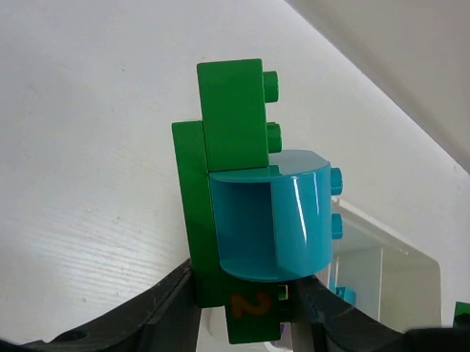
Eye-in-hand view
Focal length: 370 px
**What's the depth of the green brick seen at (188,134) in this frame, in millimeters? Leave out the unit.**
110

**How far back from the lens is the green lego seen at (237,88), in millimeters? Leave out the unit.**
108

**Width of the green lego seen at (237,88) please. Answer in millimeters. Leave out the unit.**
18

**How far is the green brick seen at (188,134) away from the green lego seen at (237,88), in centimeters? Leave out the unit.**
2.0

